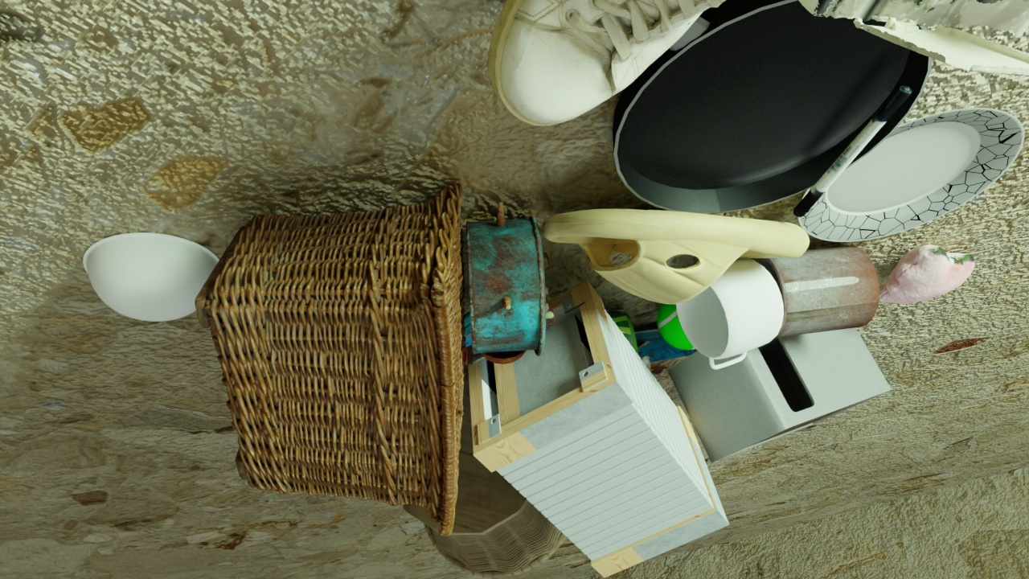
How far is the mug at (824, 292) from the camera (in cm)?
78.2
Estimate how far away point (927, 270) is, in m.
0.795
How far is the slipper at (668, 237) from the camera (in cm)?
64.6
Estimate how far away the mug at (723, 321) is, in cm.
74.2
